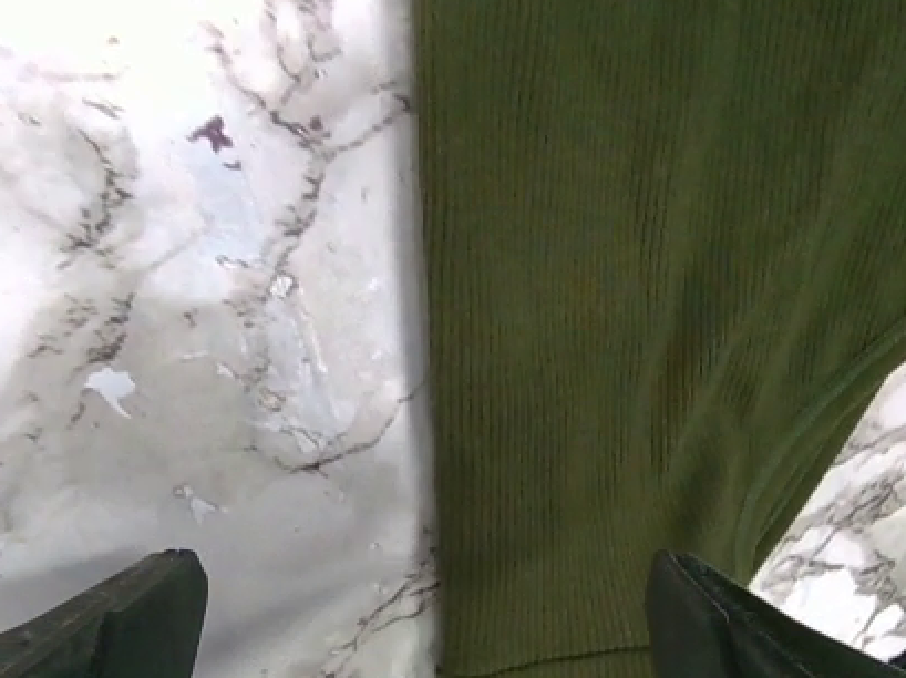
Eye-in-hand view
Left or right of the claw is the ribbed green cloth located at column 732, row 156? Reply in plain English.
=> I'm going with right.
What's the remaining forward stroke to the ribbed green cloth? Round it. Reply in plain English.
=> Close to 9 cm.
